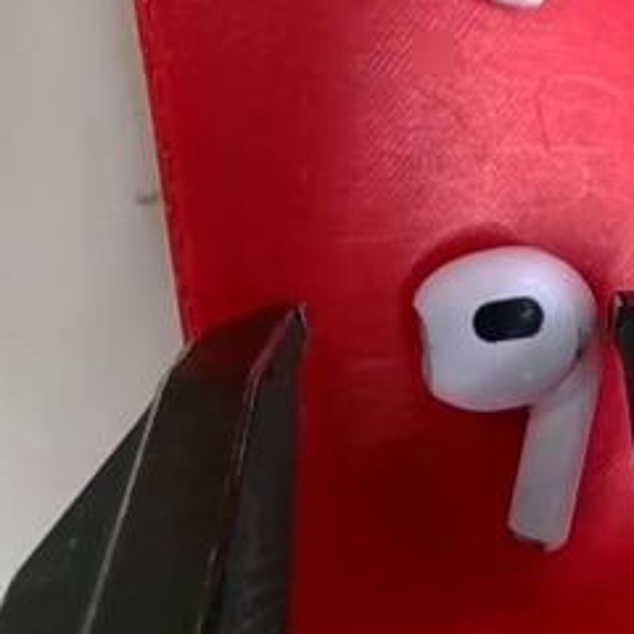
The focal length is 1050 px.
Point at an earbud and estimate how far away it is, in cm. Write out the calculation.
Location: (508, 320)
Edges: (498, 250), (535, 541)
Apparent size = √((535 - 498)² + (541 - 250)²) = 293 px
Real size ≈ 3.1 cm
Distance = focal length × real size / apparent size = 1050 × 3.1 / 293 = 11.1 cm
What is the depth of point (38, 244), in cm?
11.6
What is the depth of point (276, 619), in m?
0.08
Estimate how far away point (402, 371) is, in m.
0.12
